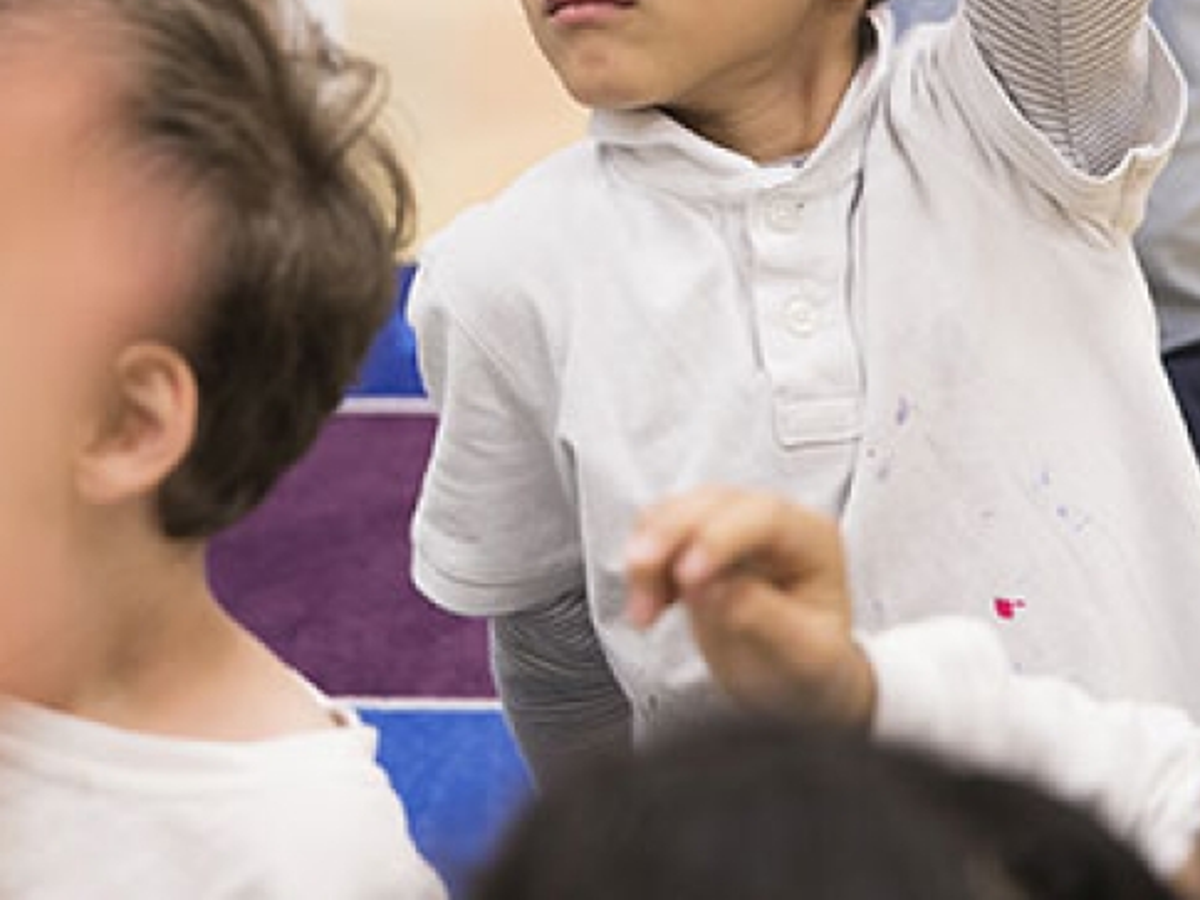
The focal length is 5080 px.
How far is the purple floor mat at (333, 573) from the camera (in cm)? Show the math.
Edge pixels: (357, 411), (357, 699)
Real size ≈ 19.8 cm
Size in pixels = 699 - 411 = 288 px
Distance = focal length × real size / size in pixels = 5080 × 19.8 / 288 = 349.2 cm
